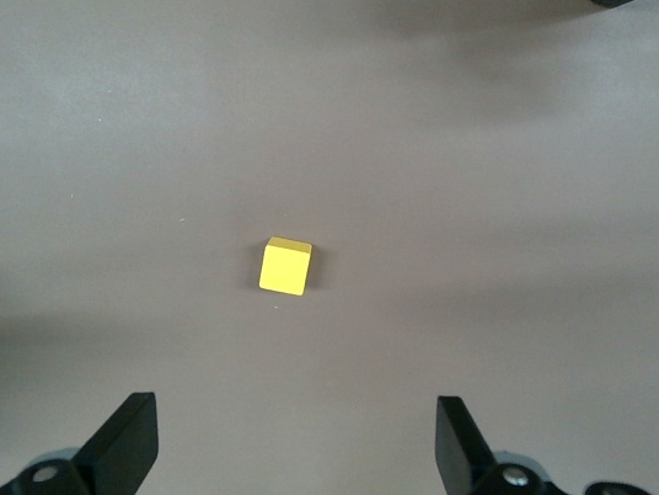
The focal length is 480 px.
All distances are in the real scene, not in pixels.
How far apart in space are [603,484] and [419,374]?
0.520 metres

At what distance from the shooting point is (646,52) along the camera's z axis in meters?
0.519

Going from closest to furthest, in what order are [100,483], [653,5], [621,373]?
[100,483]
[653,5]
[621,373]

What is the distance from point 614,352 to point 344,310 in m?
0.345

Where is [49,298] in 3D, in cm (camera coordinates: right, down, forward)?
(-34.5, 6.3, 58.7)

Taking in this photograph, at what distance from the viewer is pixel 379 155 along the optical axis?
54.6 cm

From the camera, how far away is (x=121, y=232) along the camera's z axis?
56.8 cm

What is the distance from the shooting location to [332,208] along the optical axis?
56.0cm

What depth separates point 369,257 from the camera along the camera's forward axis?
0.573m

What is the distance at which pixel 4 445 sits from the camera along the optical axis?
0.632 meters

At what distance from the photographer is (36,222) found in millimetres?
566

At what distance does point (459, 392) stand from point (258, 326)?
0.879 ft

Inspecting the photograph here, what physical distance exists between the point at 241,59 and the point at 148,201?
0.196 m

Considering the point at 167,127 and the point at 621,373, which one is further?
the point at 621,373

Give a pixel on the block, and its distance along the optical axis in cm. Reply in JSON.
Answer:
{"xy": [285, 269], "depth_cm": 52.5}

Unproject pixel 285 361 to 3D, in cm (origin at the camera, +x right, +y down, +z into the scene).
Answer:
(-5.5, 14.3, 60.3)

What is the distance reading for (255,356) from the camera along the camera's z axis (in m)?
0.602

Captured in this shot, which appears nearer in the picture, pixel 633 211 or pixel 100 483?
pixel 100 483
